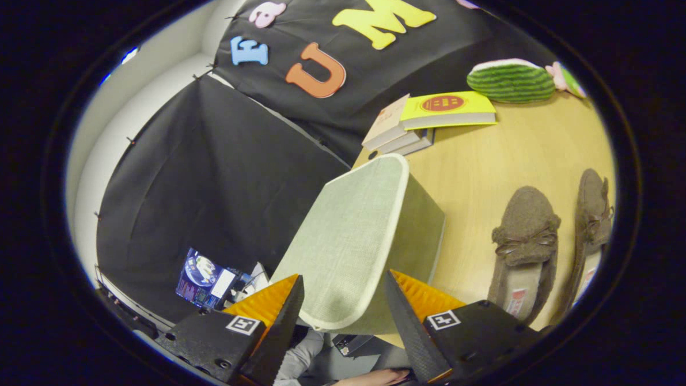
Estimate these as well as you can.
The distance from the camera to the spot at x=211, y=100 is 91.4 cm.
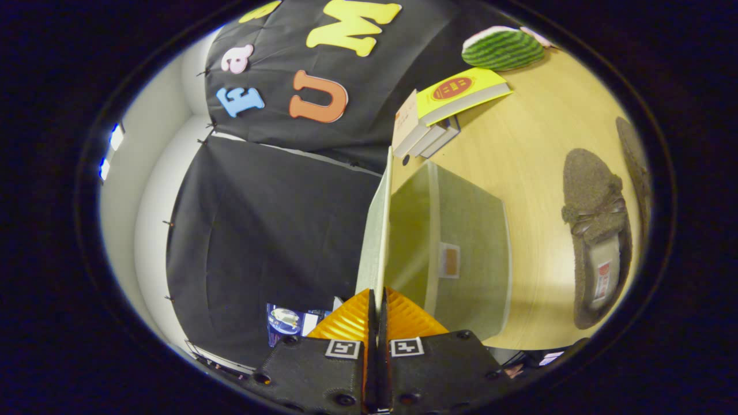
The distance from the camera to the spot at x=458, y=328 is 15.1 cm.
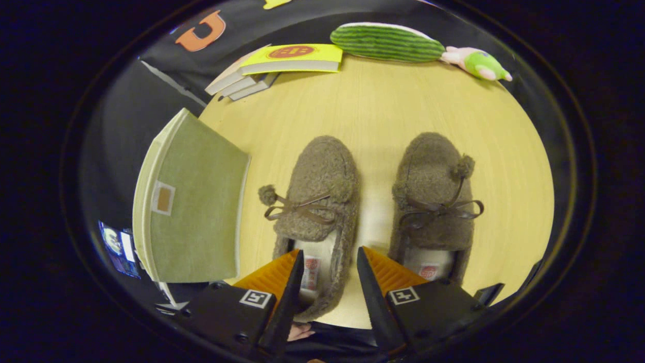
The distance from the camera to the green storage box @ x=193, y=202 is 18.3 cm.
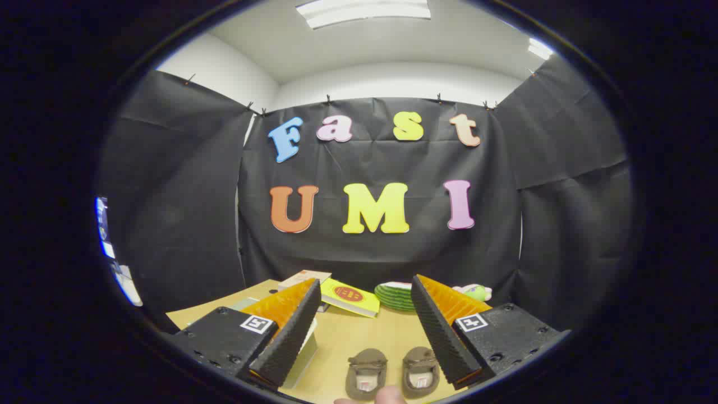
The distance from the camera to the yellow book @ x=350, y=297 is 67.5 cm.
